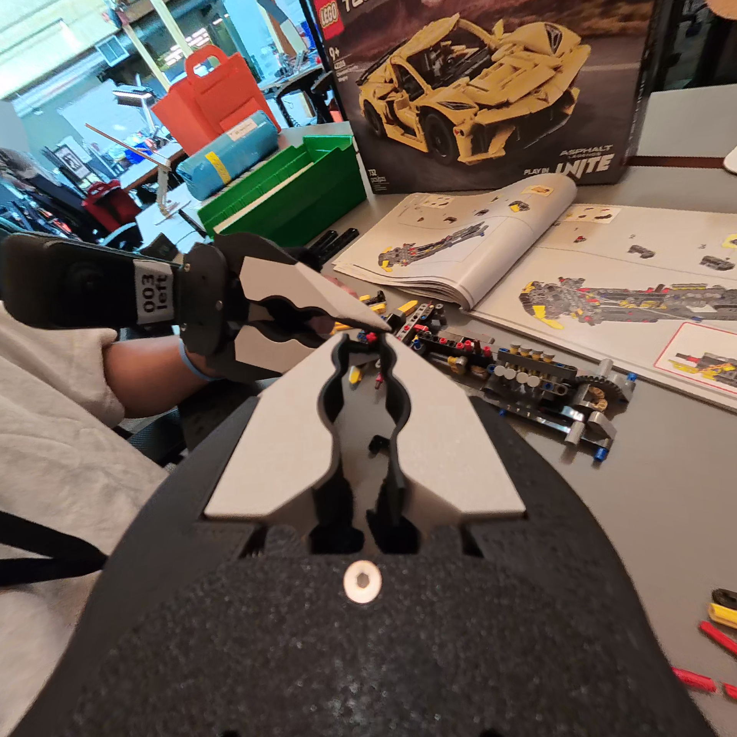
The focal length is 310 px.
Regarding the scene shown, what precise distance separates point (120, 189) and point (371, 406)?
10.475 ft

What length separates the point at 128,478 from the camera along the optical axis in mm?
288

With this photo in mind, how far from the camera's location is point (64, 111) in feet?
13.486

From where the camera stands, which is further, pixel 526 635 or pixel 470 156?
pixel 470 156

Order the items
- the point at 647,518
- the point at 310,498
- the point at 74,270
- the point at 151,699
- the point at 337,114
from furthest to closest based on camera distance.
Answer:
the point at 337,114
the point at 647,518
the point at 74,270
the point at 310,498
the point at 151,699

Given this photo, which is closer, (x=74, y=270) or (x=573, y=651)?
(x=573, y=651)

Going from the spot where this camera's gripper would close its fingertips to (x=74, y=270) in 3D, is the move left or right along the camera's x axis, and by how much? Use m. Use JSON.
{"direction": "left", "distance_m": 0.143}

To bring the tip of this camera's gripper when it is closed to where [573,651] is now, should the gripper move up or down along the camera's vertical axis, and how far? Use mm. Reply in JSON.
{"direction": "down", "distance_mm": 54}

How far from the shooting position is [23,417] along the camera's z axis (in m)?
0.232

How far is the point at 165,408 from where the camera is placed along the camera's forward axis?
38.3cm

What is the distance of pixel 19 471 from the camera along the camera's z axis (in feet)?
0.694

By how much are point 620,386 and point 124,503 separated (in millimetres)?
394

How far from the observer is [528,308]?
0.961 feet

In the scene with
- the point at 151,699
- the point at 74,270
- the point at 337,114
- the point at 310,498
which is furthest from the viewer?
the point at 337,114

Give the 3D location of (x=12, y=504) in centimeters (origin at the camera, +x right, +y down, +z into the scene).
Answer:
(-23.0, 8.8, 20.0)

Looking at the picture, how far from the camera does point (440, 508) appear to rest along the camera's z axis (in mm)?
65

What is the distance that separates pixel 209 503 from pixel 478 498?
57 millimetres

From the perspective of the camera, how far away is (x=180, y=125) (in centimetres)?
121.8

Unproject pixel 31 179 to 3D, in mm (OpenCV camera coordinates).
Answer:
(-2478, -1386, 2272)

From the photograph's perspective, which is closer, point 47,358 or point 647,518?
point 647,518

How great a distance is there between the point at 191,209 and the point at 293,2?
477.6 cm

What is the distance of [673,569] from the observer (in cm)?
16.3

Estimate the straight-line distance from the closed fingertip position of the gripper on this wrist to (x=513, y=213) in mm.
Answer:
286

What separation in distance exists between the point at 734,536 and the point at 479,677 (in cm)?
22.0

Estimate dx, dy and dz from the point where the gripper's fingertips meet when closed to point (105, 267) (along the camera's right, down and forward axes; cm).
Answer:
(-14.0, -3.9, 1.3)

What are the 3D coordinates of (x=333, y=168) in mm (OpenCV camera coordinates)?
(-59, -339, 524)

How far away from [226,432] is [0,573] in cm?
20.2
